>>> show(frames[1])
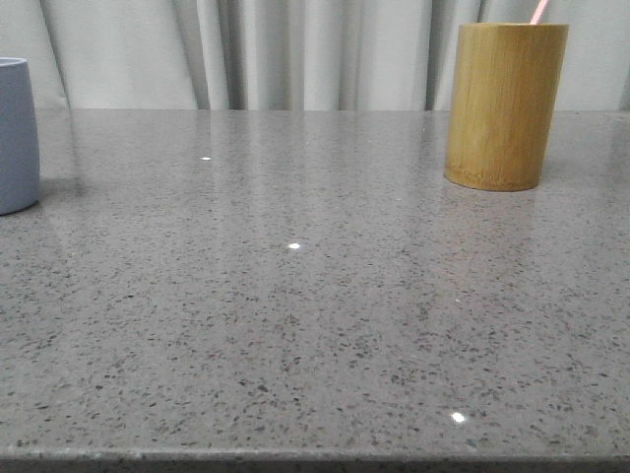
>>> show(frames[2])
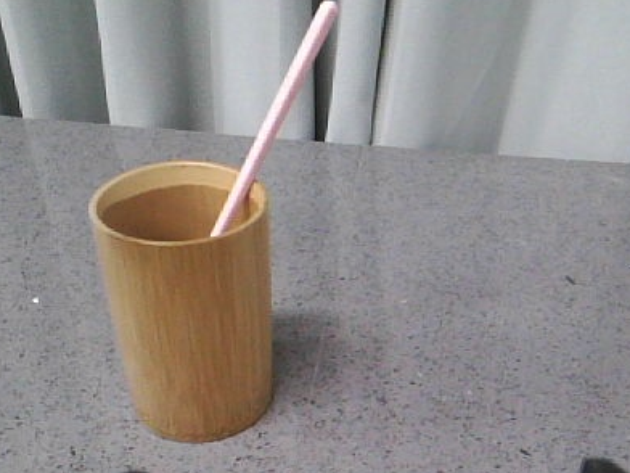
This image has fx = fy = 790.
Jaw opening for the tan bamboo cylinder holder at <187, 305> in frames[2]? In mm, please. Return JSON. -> {"result_mm": 77}
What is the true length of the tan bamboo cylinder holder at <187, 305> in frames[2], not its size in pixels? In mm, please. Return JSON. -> {"result_mm": 146}
